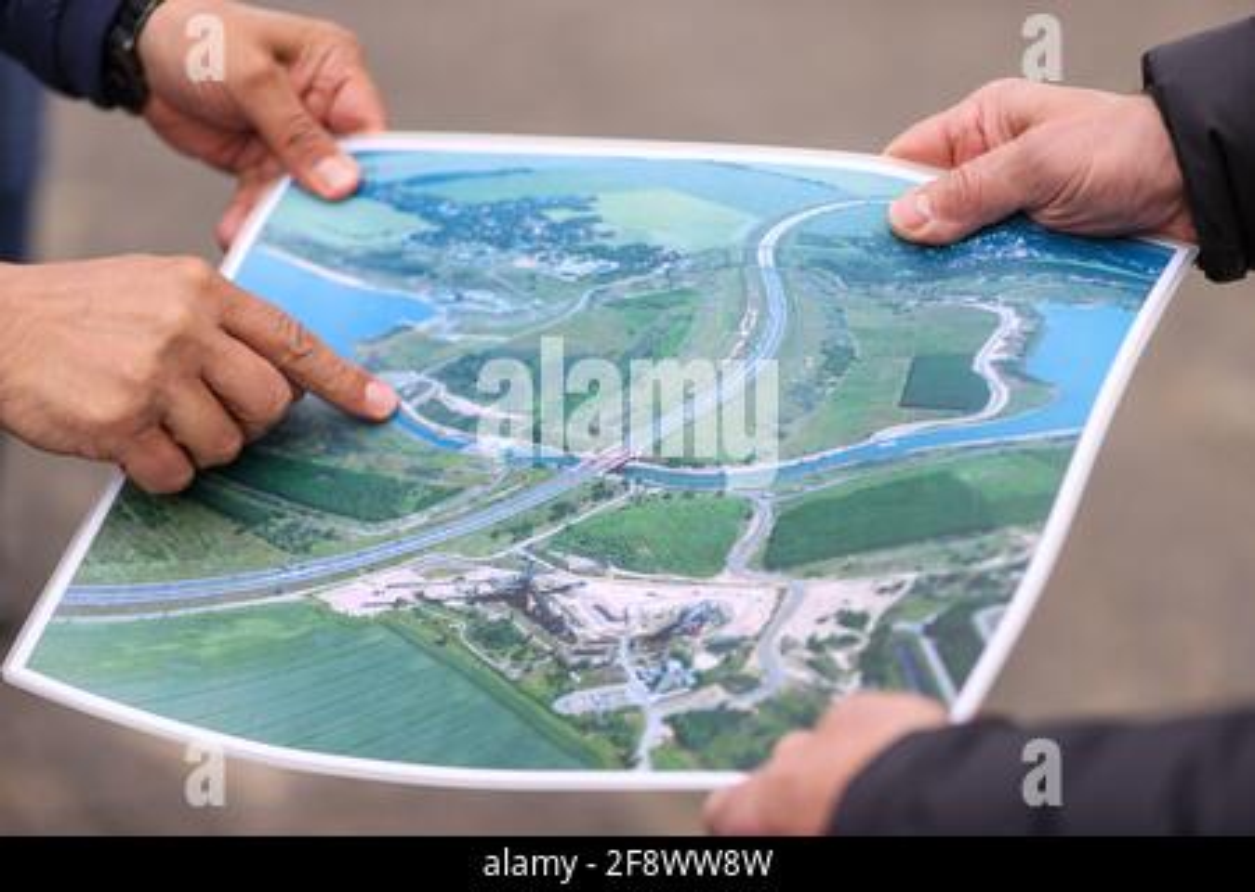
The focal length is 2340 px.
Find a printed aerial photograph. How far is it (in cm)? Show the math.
Pixel: (595, 500)
Opposite edges: (43, 634), (1172, 257)
Apparent size = sqrt((1172 - 43)^2 + (634 - 257)^2) = 1190 px
Actual size ≈ 48.0 cm
Distance from the camera = focal length * actual size / apparent size = 2340 * 48.0 / 1190 = 94.4 cm
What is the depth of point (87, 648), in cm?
91.2
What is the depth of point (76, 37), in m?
1.130
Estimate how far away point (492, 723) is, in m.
0.870
